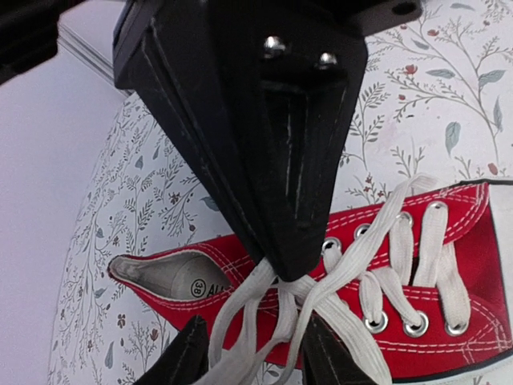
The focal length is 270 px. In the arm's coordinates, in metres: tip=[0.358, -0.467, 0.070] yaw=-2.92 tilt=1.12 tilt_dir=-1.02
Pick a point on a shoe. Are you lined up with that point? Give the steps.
Shoe: pixel (410, 282)
Where the gripper would land if lowered vertically: (268, 328)
Gap right in the picture ≈ 0.056 m
Gap up in the picture ≈ 0.012 m
Picture right, in the arm's axes = (cos(yaw), sin(yaw)) = (cos(-2.92), sin(-2.92)) = (-0.976, -0.220)
Picture up, in the arm's axes = (-sin(yaw), cos(yaw)) = (0.220, -0.976)
Move = gap right × picture right + gap up × picture up = 0.056 × (-0.976, -0.220) + 0.012 × (0.220, -0.976) = (-0.052, -0.024) m
Target = tip + move = (0.358, -0.467) + (-0.052, -0.024) = (0.306, -0.491) m
Length of the move = √((-0.052)² + (-0.024)²) = 0.057 m
Lined up (within 0.02 m)? 0.057 ≥ 0.02, so no
